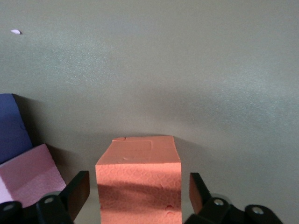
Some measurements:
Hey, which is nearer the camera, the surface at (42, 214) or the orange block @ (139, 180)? surface at (42, 214)
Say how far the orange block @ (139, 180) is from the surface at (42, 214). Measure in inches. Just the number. 2
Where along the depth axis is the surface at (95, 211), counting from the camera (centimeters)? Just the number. 20
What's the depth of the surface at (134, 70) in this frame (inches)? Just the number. 7
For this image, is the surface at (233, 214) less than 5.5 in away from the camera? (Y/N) Y.
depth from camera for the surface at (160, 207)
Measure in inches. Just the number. 5
